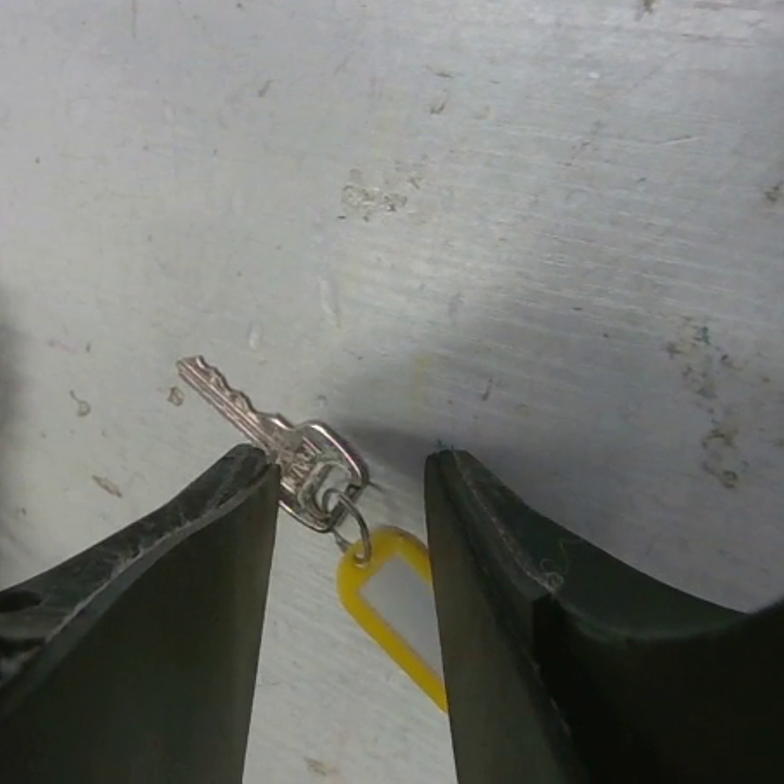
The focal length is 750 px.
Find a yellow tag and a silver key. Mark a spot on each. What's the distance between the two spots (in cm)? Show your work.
Yellow tag: at (388, 601), depth ≈ 17.0 cm
Silver key: at (322, 468), depth ≈ 16.8 cm
Difference in the image plane ≈ 3.4 cm
Depth difference = 17.0 − 16.8 = 0.2 cm
Straight-line distance = √(difference in the image plane² + depth difference²) = √(3.4² + 0.2²) = 3.4 cm
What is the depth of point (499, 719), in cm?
7.6
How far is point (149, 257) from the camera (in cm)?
17.4
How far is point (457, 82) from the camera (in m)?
0.126
